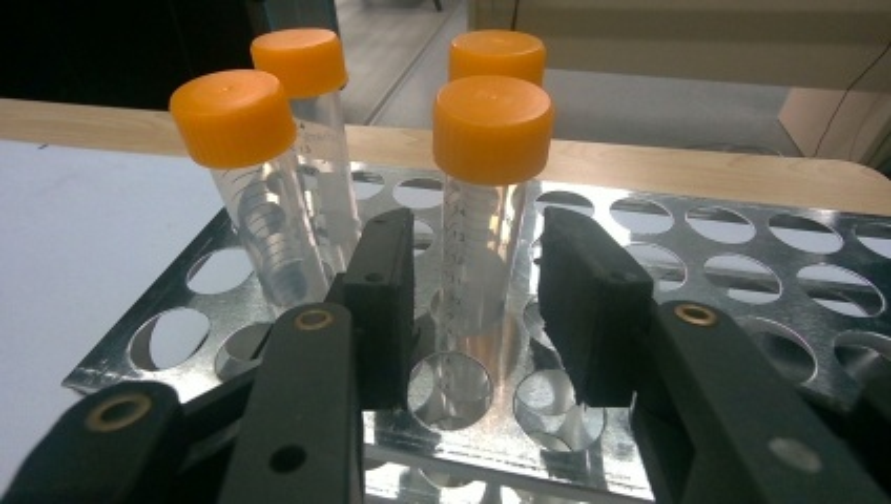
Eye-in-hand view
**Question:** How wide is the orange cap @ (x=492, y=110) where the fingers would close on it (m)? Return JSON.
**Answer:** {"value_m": 0.018}

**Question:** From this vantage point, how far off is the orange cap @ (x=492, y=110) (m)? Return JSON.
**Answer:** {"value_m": 0.066}

